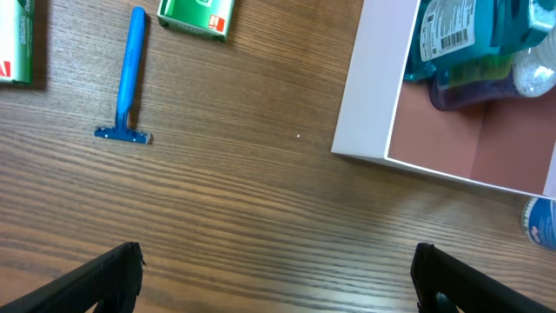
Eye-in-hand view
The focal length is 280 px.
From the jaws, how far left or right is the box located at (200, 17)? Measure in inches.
left: 2.5
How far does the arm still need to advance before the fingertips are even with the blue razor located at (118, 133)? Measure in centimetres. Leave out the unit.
15.2
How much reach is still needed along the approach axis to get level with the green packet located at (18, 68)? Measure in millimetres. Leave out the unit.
145
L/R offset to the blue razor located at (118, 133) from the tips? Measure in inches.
left: 5.3
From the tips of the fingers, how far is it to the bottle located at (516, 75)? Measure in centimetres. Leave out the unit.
25.5
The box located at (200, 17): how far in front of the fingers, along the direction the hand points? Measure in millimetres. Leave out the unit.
188
